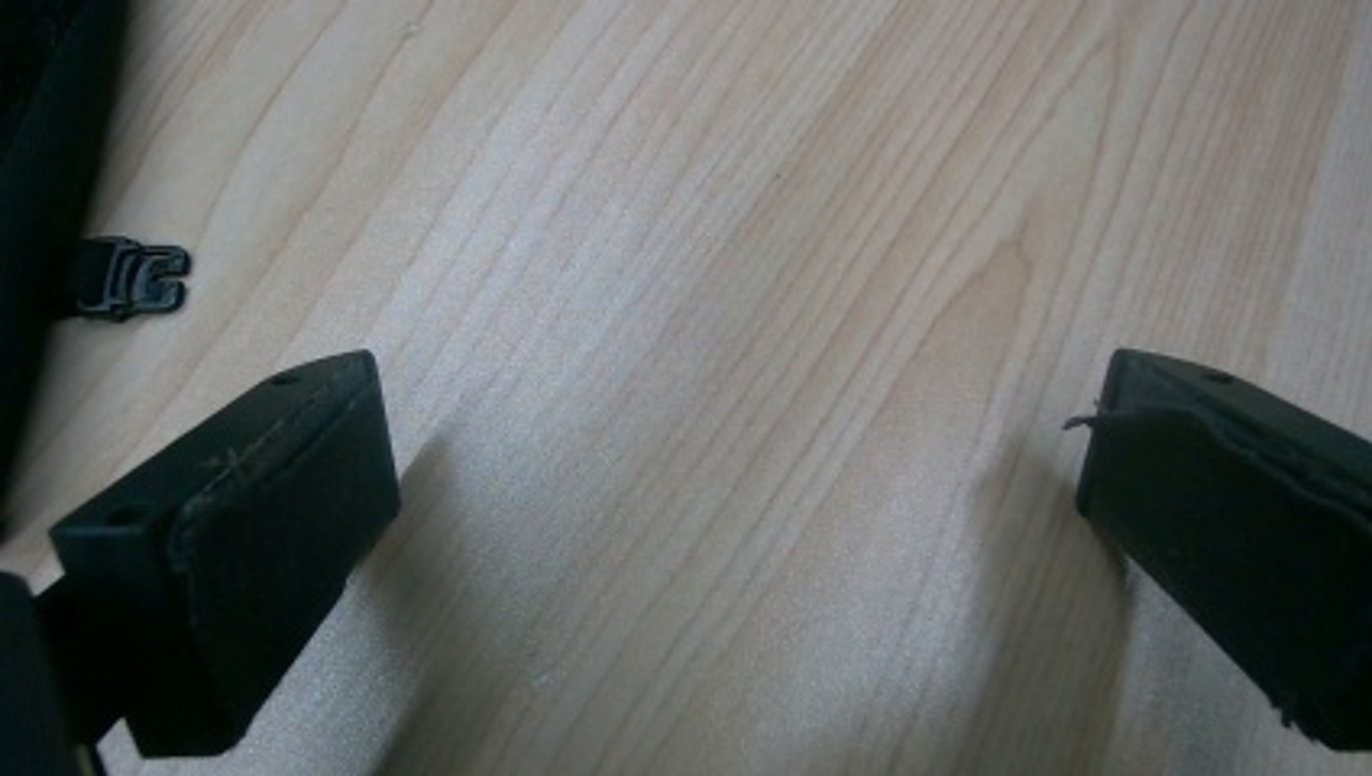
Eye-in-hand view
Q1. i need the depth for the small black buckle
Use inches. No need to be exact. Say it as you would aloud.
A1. four inches

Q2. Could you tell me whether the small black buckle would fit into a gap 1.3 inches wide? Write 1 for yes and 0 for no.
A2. 1

